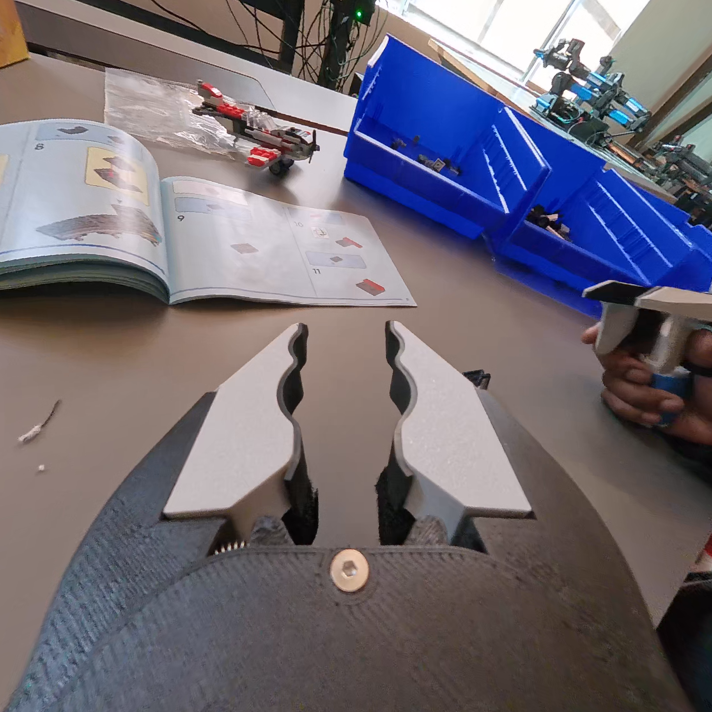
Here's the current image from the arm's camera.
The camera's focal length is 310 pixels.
1. Camera distance of the spot at pixel (309, 22) in centimetres? Use a full sentence.
The distance from the camera to the spot at pixel (309, 22) is 181.0 centimeters.
2. Let me know the depth of the spot at pixel (189, 328). Use centimetres. Use a full sentence.
The spot at pixel (189, 328) has a depth from the camera of 18.3 centimeters.
3. Give the depth of the spot at pixel (325, 32) relative to the camera. Use centimetres. Use a full sentence.
In this image, the depth of the spot at pixel (325, 32) is roughly 173.9 centimeters.
4. Is the spot at pixel (397, 211) less than 80 centimeters from the camera? (yes/no)
yes
